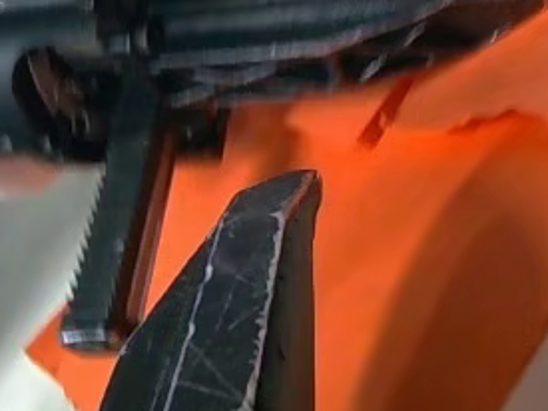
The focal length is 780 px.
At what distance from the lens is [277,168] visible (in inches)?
6.61

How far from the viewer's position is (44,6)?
4.94 inches

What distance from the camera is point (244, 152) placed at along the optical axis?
0.17 metres

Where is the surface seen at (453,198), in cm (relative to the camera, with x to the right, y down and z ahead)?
(2.9, -0.1, 12.3)

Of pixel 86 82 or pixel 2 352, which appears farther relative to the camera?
pixel 2 352

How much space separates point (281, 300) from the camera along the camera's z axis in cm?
7.4

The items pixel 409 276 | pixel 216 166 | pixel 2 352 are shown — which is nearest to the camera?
pixel 409 276

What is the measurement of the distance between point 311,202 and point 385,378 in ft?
0.09

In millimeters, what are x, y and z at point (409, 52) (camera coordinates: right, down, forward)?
(24, -28, 138)

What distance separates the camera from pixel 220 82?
0.464ft

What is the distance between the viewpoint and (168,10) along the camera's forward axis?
13.8 centimetres

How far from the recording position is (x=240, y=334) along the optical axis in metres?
0.07

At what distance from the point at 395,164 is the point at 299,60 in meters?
0.03

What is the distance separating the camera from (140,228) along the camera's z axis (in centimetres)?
14.5

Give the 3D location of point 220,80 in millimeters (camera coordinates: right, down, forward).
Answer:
(-9, -22, 141)

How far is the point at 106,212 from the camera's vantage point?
0.480 feet

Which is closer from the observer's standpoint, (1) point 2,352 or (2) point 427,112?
(2) point 427,112

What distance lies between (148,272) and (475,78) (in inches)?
2.66

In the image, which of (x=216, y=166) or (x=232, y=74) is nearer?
(x=232, y=74)

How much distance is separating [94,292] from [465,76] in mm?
74

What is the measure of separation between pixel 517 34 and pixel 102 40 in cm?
7.1

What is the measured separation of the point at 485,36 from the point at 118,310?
0.08 meters

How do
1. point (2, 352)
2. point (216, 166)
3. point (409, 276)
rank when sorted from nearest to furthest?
point (409, 276), point (216, 166), point (2, 352)
